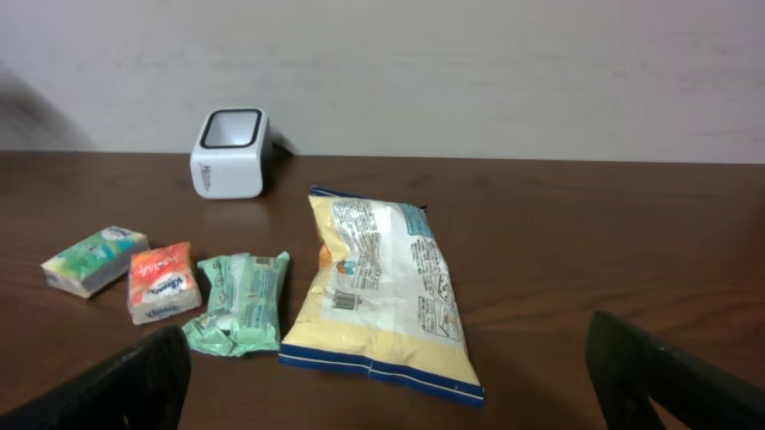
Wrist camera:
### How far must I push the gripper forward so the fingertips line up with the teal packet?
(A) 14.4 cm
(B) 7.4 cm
(A) 14.4 cm

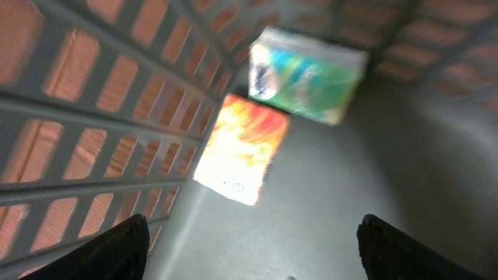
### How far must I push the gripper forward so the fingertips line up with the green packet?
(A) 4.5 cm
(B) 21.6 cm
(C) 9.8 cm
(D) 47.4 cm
(C) 9.8 cm

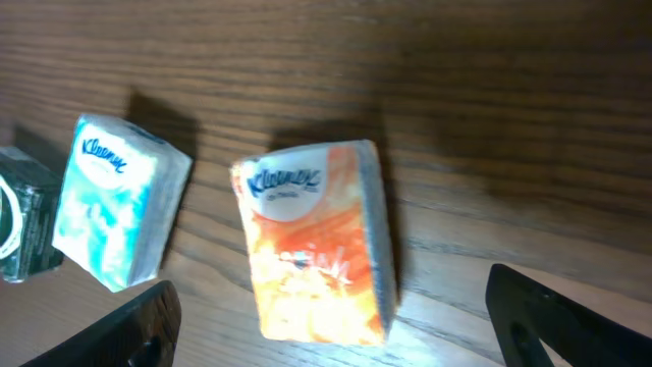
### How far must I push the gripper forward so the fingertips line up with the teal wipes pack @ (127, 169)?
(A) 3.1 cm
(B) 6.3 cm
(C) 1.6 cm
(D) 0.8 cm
(B) 6.3 cm

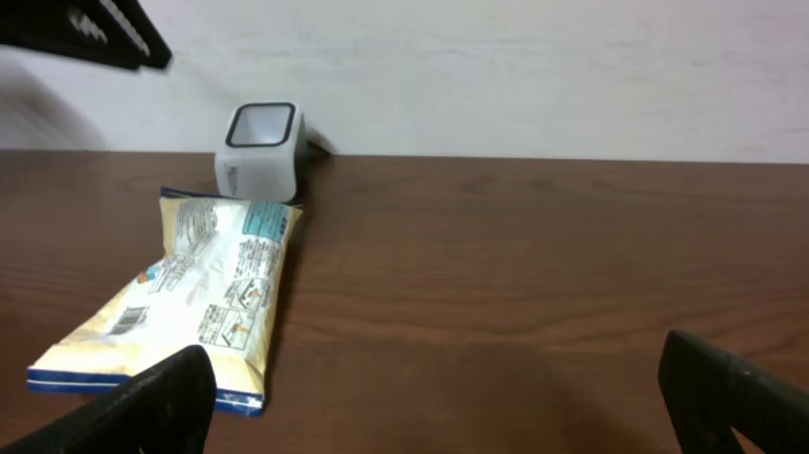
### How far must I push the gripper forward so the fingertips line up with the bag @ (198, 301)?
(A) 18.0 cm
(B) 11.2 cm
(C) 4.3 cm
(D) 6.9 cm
(A) 18.0 cm

